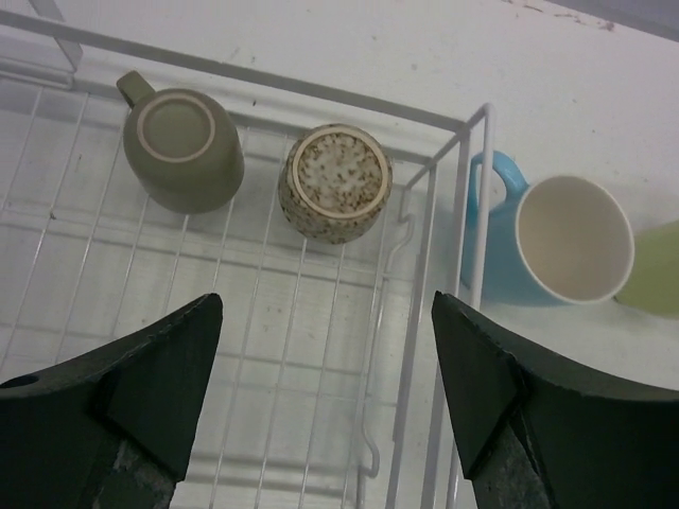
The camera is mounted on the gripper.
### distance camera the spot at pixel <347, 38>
362 millimetres

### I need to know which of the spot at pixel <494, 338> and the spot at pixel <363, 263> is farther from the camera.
the spot at pixel <363, 263>

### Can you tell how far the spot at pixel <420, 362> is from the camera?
321 millimetres

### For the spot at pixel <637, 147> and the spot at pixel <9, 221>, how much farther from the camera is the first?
112 millimetres

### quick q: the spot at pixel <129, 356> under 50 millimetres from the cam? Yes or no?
no

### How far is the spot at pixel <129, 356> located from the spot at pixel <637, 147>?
468 millimetres

